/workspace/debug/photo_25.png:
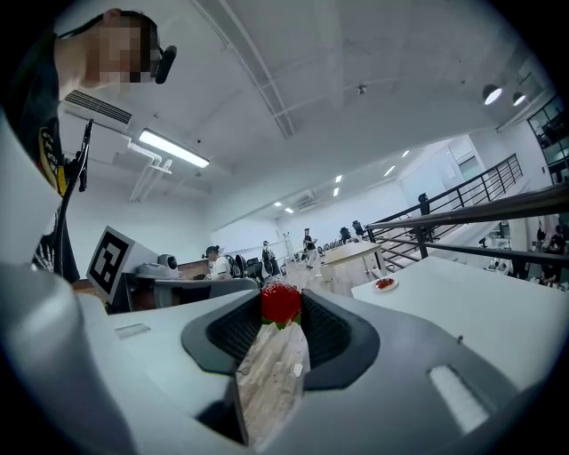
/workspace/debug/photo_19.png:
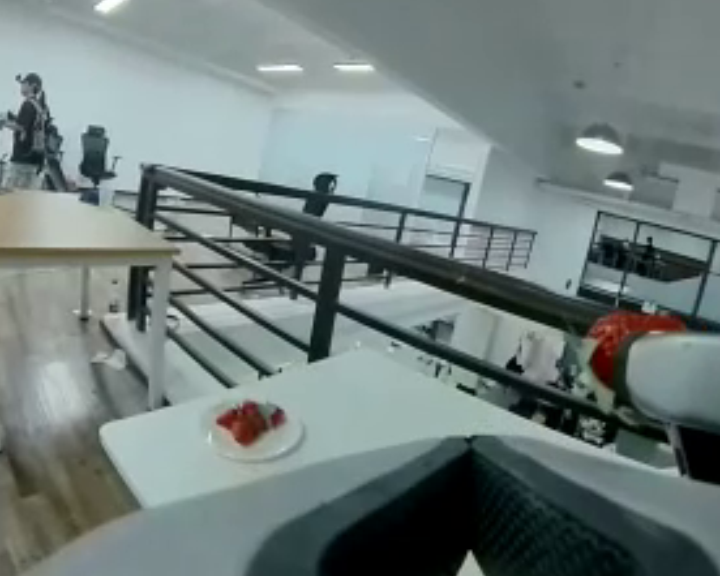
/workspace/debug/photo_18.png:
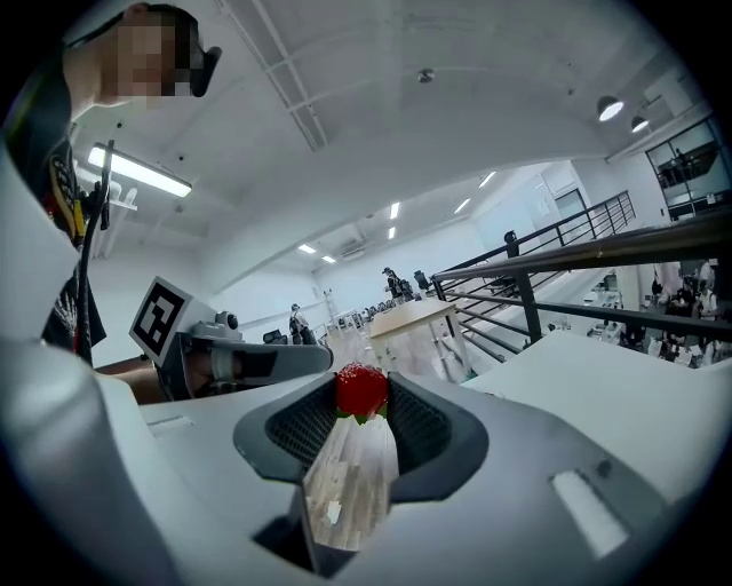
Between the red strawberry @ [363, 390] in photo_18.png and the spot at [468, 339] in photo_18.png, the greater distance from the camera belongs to the spot at [468, 339] in photo_18.png.
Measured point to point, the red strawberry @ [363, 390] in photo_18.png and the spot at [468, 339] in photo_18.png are 6.8 ft apart.
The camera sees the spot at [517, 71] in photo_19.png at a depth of 15.1 ft.
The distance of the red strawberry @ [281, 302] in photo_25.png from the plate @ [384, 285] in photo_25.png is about 2.7 ft.
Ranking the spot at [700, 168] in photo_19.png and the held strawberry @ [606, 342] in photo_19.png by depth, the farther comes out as the spot at [700, 168] in photo_19.png.
